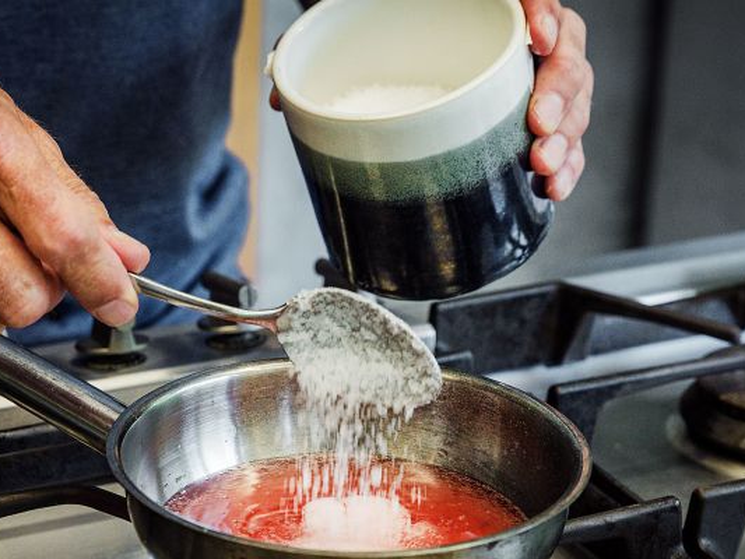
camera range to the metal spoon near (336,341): 34.3 in.
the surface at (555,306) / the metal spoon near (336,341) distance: 10.9 in.
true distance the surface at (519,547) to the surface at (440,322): 14.5 in.
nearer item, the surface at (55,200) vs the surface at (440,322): The surface at (55,200).
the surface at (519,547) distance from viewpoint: 28.7 in.
